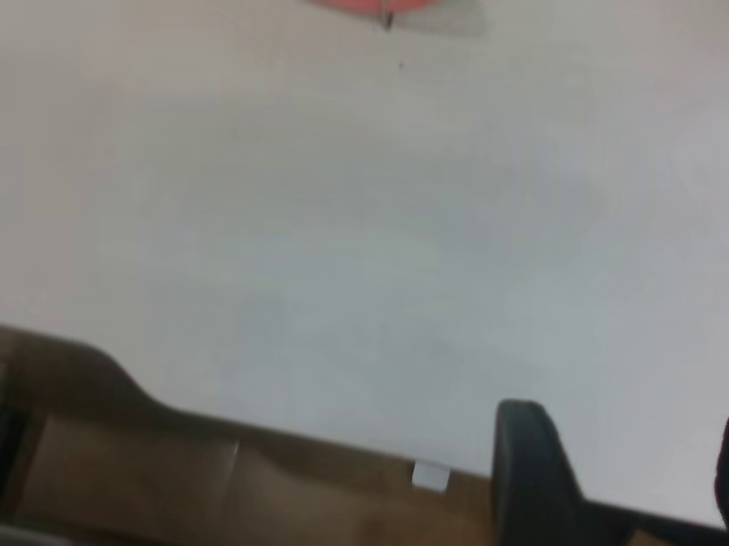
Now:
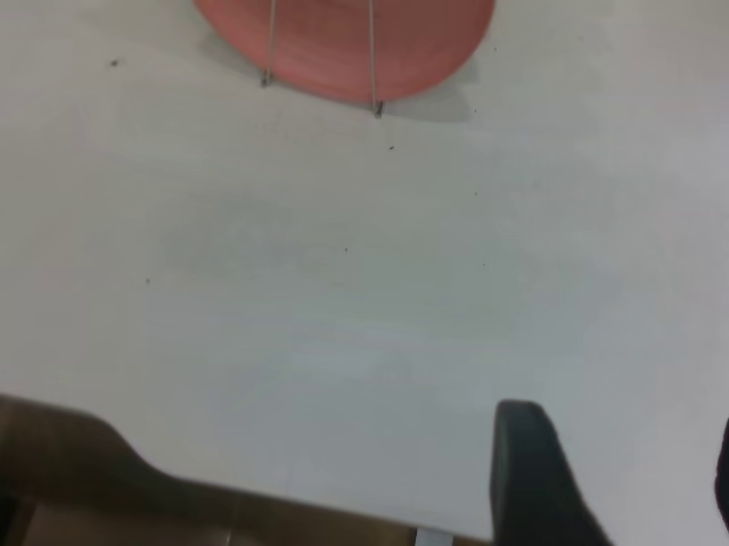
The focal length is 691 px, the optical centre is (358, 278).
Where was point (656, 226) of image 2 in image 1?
[679, 153]
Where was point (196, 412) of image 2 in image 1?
[196, 343]
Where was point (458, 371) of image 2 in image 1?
[463, 305]
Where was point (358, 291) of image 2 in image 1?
[362, 221]
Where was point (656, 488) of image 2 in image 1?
[660, 424]
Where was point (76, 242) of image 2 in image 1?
[68, 166]
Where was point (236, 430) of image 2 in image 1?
[236, 362]
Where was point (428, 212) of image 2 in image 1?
[438, 136]
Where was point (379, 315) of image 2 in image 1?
[384, 246]
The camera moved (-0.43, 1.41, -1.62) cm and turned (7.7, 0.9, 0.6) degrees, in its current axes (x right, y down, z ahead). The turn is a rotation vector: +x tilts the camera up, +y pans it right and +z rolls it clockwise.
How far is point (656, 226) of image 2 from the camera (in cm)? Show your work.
In image 1: (679, 153)
Lens distortion: small
With the camera's turn undone = (679, 153) rotated by (-7.7, -0.9, -0.6) degrees = (660, 245)
Disparity in y = 245 - 226 = 19 px
Pixels from centre = 245 - 278 = -33 px
Depth = (focal length · move down - pixels from centre · move ahead) / disparity = (691 · 1.41 - (-33) · (-1.62)) / 19 = (974.31 - 53.46) / 19 = 920.85 / 19 = 48.5 cm
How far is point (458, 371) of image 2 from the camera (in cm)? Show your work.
In image 1: (463, 305)
Lens distortion: small
With the camera's turn undone = (463, 305) rotated by (-7.7, -0.9, -0.6) degrees = (454, 398)
Disparity in y = 398 - 371 = 27 px
Pixels from centre = 398 - 278 = 120 px
Depth = (focal length · move down - pixels from centre · move ahead) / disparity = (691 · 1.41 - 120 · (-1.62)) / 27 = (974.31 - (-194.4)) / 27 = 1168.71 / 27 = 43.3 cm
